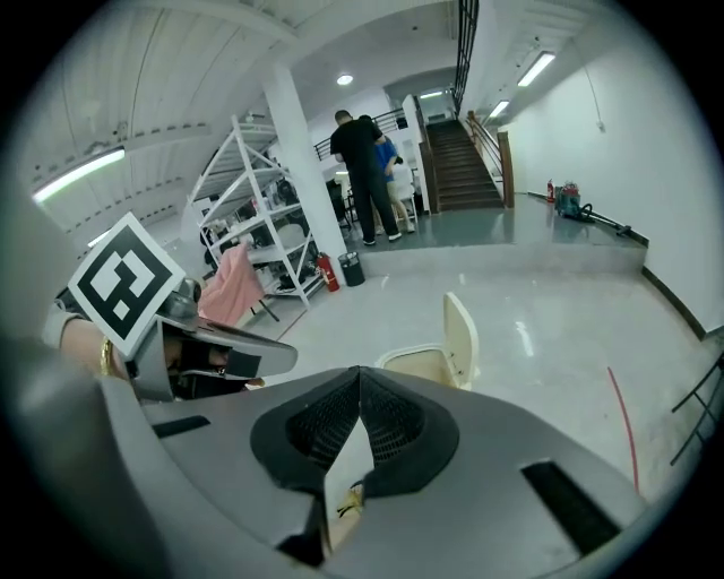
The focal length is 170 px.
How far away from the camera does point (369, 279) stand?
1925mm

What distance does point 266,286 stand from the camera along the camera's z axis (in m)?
2.13

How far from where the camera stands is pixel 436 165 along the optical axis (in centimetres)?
335.0

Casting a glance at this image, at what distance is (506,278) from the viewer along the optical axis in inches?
48.90

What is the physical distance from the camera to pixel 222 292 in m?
1.18

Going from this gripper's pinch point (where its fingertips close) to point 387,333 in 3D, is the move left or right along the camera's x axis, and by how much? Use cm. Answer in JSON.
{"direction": "right", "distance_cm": 18.1}

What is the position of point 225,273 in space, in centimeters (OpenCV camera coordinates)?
(-149.3, -15.1, 157.6)

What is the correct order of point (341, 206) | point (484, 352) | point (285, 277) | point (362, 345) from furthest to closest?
point (341, 206), point (285, 277), point (362, 345), point (484, 352)

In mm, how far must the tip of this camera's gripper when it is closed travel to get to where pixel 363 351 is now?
1041

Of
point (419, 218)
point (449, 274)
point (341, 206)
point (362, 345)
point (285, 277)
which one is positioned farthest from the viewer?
point (341, 206)

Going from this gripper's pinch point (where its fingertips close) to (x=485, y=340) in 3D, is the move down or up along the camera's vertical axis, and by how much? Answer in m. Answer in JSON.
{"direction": "down", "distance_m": 0.266}

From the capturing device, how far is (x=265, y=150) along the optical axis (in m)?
1.52

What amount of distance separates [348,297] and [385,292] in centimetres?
36.8

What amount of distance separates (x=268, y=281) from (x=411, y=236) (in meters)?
2.00

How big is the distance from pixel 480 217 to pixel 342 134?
2.04 m

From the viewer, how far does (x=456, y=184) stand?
113.06 inches

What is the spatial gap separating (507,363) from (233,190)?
2501mm

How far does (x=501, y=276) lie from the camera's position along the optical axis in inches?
50.70

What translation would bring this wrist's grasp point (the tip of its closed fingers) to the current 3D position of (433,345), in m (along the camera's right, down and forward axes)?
(0.246, 0.143, 0.425)

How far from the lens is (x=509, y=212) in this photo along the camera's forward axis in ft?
6.53

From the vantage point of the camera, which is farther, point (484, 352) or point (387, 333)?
point (387, 333)

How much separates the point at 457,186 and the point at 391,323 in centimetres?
325.2

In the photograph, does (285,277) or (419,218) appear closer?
(285,277)

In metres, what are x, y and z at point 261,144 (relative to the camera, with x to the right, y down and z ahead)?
(-1.107, -1.575, 1.395)

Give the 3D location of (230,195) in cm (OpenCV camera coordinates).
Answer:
(-140.4, -97.7, 142.1)

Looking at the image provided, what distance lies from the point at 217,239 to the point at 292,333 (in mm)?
2150
